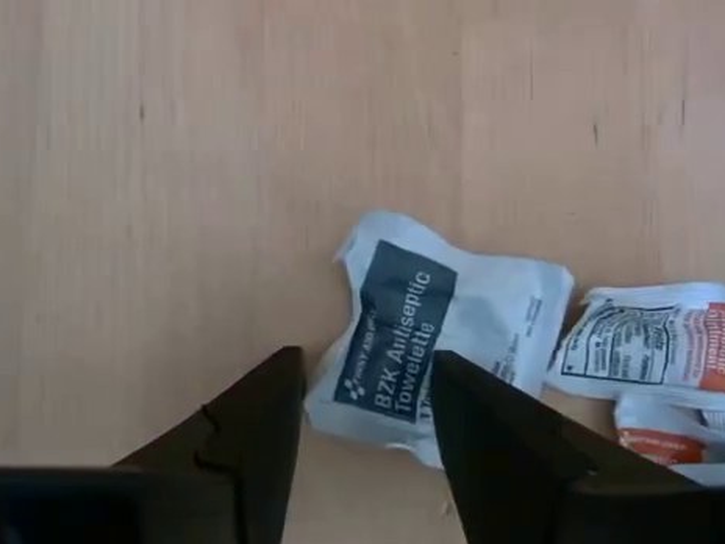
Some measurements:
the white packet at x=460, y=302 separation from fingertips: 2.7 centimeters.
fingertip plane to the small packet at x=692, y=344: 0.6 centimeters.
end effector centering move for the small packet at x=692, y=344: 7.6 centimeters right, then 0.5 centimeters up.
